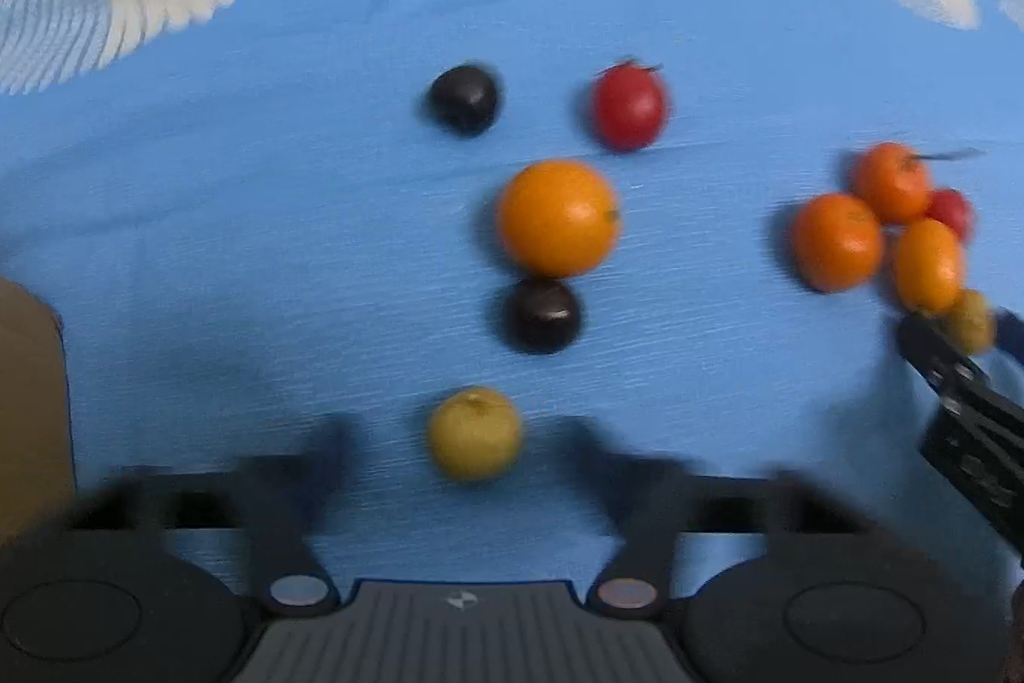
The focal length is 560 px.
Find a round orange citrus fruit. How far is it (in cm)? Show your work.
Pixel: (558, 209)
Endpoints: (496, 218), (620, 218)
Apparent size = 620 - 496 = 124 px
Real size: about 3.7 cm
Depth = focal length * real size / apparent size = 560 * 3.7 / 124 = 16.7 cm
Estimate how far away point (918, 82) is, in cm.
23.6
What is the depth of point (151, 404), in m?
0.162
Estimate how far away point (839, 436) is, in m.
0.160
